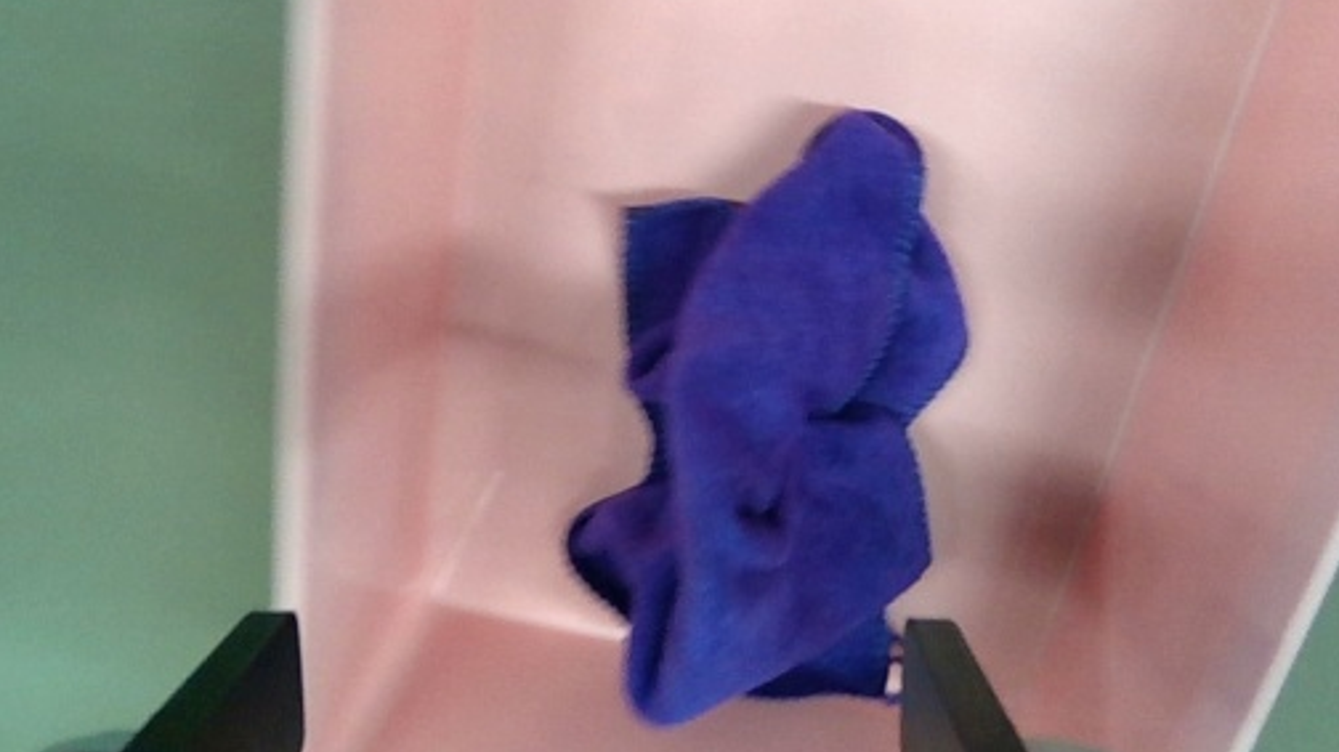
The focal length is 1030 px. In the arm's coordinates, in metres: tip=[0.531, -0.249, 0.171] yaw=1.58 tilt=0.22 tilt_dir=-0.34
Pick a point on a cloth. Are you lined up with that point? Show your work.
Cloth: at (790, 410)
Going straight down, the gripper lands at: (669, 353)
Gap right in the picture ≈ 0.032 m
Gap up in the picture ≈ -0.019 m
Picture right, in the arm's axes = (cos(yaw), sin(yaw)) = (cos(1.58), sin(1.58)) = (-0.009, 1.000)
Picture up, in the arm's axes = (-sin(yaw), cos(yaw)) = (-1.000, -0.009)
Move = gap right × picture right + gap up × picture up = 0.032 × (-0.009, 1.000) + (-0.019) × (-1.000, -0.009) = (0.019, 0.032) m
Goal = tip + move = (0.531, -0.249) + (0.019, 0.032) = (0.550, -0.217) m
Distance to move = √(0.019² + 0.032²) = 0.037 m
Lined up (within 0.02 m)? 0.037 ≥ 0.02, so no
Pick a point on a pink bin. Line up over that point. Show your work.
Pink bin: at (1313, 160)
Going straight down, the gripper lands at: (669, 353)
Gap right in the picture ≈ 0.160 m
Gap up in the picture ≈ 0.052 m
Picture right, in the arm's axes = (cos(yaw), sin(yaw)) = (cos(1.58), sin(1.58)) = (-0.009, 1.000)
Picture up, in the arm's axes = (-sin(yaw), cos(yaw)) = (-1.000, -0.009)
Move = gap right × picture right + gap up × picture up = 0.160 × (-0.009, 1.000) + 0.052 × (-1.000, -0.009) = (-0.053, 0.160) m
Goal = tip + move = (0.531, -0.249) + (-0.053, 0.160) = (0.478, -0.089) m
Distance to move = √((-0.053)² + 0.160²) = 0.169 m
Lined up already (within 0.02 m)? 0.169 ≥ 0.02, so no
